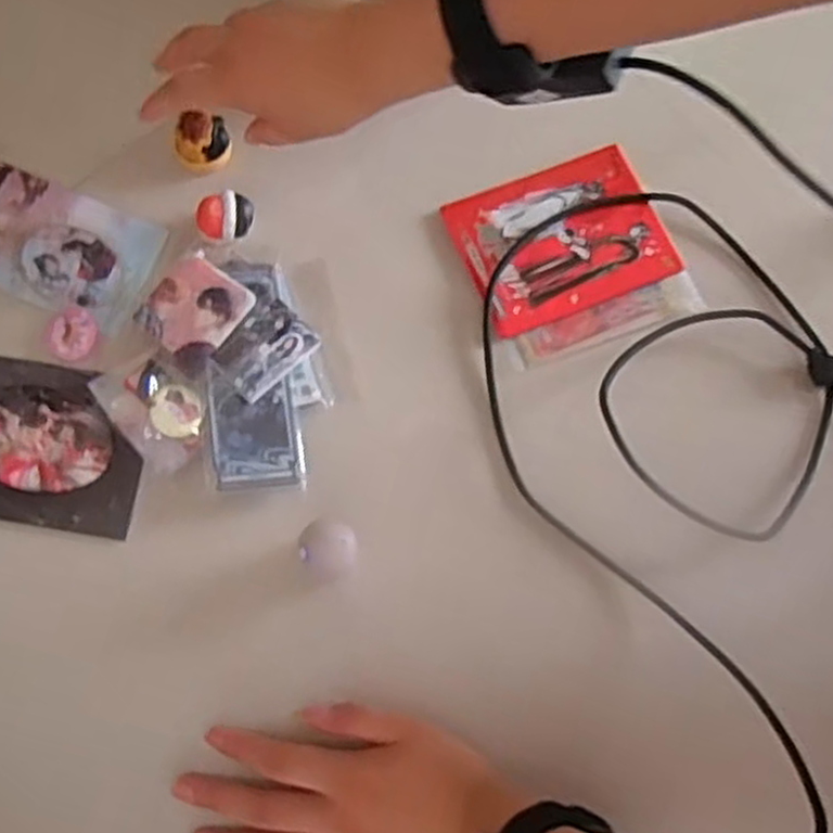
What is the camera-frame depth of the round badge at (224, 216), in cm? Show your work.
Edges: (194, 216), (254, 216)
Physical span across the line of sight ~ 3.8 cm
Apparent span = 254 - 194 = 60 px
Focal length ~ 860 px
Depth = focal length * physical span / apparent span = 860 * 3.8 / 60 = 54.5 cm
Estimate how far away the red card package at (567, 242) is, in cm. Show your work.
Edges: (471, 282), (655, 210)
Physical span across the line of sight ~ 12.6 cm
Apparent span = sqrt((655 - 471)**2 + (282 - 210)**2) = 198 px
Depth = focal length * physical span / apparent span = 860 * 12.6 / 198 = 54.7 cm
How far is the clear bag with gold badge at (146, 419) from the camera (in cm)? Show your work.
Edges: (106, 371), (186, 464)
Physical span across the line of sight ~ 7.3 cm
Apparent span = sqrt((186 - 106)**2 + (464 - 371)**2) = 123 px
Depth = focal length * physical span / apparent span = 860 * 7.3 / 123 = 51.0 cm
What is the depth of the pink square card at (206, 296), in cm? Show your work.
Edges: (225, 272), (161, 347)
Physical span across the line of sight ~ 5.9 cm
Apparent span = sqrt((225 - 161)**2 + (347 - 272)**2) = 99 px
Depth = focal length * physical span / apparent span = 860 * 5.9 / 99 = 51.3 cm
